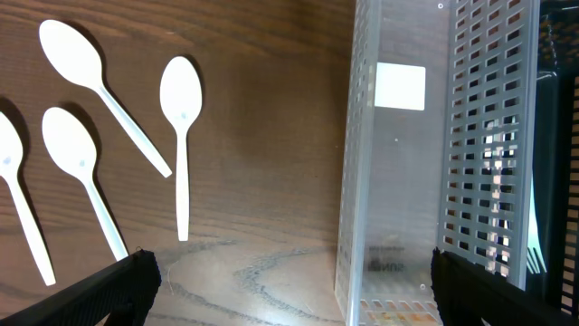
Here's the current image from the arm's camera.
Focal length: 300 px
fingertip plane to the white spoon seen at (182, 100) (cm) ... 20
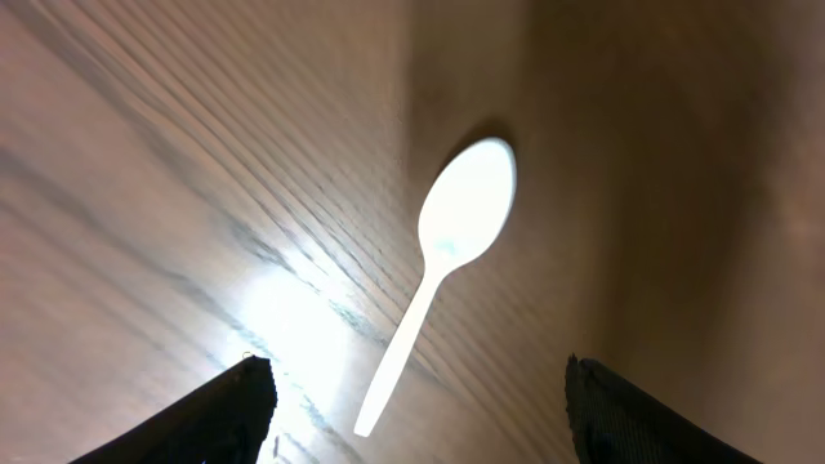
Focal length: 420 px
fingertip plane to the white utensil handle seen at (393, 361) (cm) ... 9
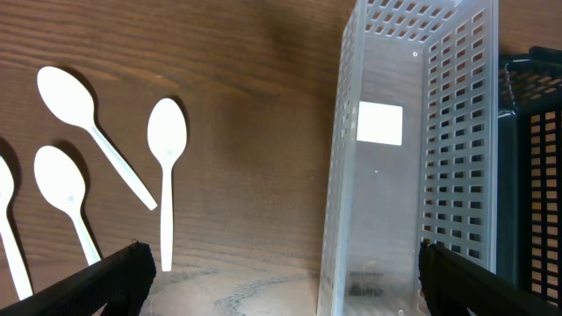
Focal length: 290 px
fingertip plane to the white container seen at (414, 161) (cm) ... 22
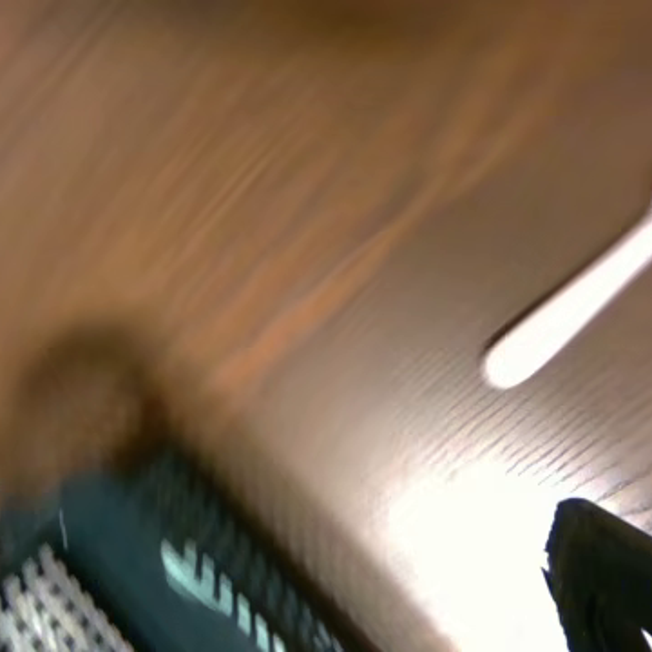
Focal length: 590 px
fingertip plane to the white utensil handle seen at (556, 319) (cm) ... 19
